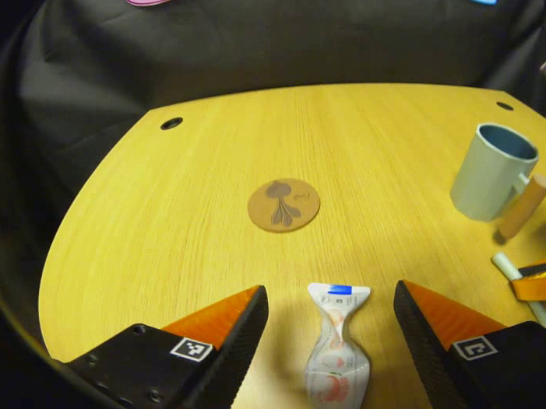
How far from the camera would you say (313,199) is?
288 mm

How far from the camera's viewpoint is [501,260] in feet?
0.557

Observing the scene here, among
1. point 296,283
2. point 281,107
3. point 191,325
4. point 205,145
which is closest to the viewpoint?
point 191,325

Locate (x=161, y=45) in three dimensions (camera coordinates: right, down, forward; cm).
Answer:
(-30.6, -41.7, 44.7)

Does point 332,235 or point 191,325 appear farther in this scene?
point 332,235

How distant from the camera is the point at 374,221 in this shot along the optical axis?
25.4cm

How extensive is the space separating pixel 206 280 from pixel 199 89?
0.547m

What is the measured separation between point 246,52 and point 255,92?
0.406 feet

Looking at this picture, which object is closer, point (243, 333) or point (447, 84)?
point (243, 333)

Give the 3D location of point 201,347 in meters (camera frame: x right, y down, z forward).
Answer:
(-0.032, 0.063, 0.080)

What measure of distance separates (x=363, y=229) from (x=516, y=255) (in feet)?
0.639

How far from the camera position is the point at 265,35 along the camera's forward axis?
1.502 ft

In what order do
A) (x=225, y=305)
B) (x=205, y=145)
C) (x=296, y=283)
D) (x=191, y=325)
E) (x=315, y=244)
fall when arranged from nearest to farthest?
(x=191, y=325) < (x=225, y=305) < (x=296, y=283) < (x=315, y=244) < (x=205, y=145)

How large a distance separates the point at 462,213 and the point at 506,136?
12.3 centimetres

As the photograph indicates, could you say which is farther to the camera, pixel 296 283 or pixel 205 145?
pixel 205 145

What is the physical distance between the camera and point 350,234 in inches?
9.76

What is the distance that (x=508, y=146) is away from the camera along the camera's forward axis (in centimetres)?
18.5

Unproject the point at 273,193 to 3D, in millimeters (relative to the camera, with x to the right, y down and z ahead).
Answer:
(0, -16, 314)

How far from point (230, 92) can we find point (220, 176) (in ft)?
1.166

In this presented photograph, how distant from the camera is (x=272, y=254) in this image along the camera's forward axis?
25.3cm

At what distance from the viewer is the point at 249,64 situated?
1.711ft

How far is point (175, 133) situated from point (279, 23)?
366mm

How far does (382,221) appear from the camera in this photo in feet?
0.826
